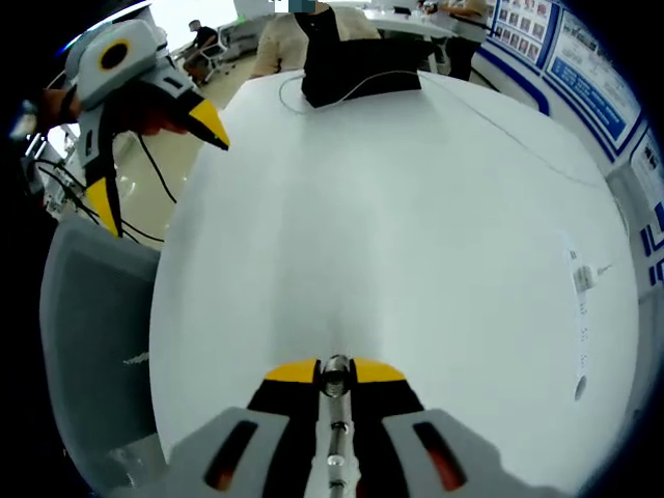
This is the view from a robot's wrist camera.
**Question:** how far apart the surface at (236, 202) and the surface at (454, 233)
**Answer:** Looks like 24.6 cm.

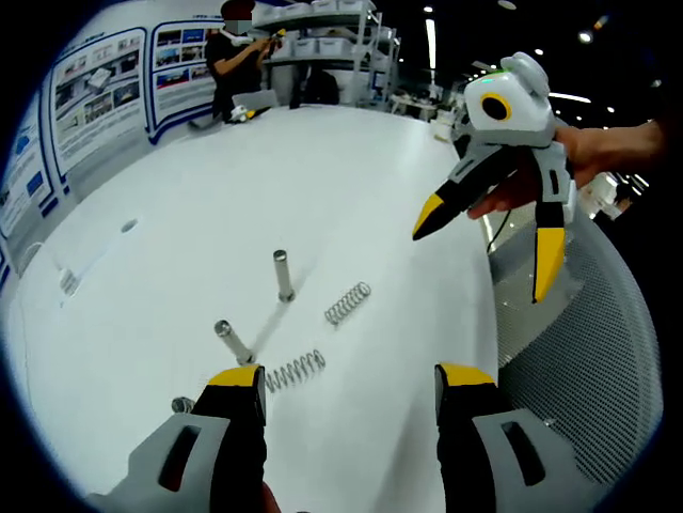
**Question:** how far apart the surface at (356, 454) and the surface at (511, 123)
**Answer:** Looks like 28.0 cm.

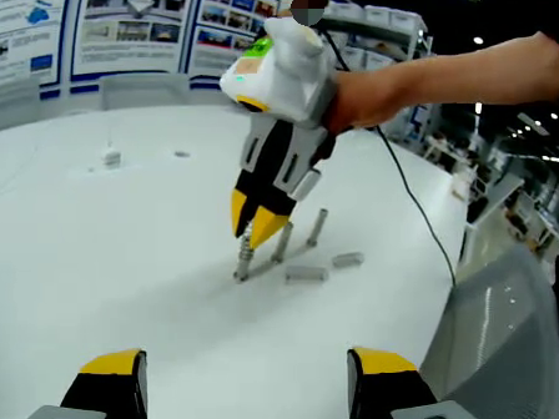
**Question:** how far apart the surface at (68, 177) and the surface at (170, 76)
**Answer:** Looks like 83.0 cm.

